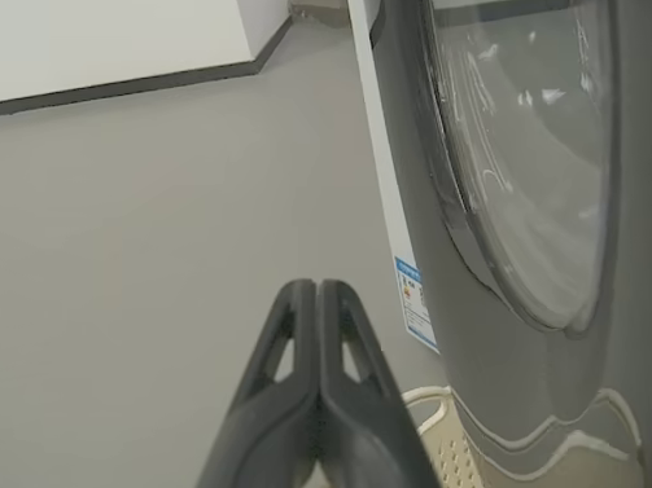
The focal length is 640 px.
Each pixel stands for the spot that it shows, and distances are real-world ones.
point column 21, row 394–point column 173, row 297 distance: 23 cm
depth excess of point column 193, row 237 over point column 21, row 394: 24 cm
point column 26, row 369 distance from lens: 83 cm
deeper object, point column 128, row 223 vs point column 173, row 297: point column 128, row 223
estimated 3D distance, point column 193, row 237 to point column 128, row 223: 16 cm
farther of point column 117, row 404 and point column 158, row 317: point column 158, row 317
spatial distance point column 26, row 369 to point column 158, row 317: 18 cm
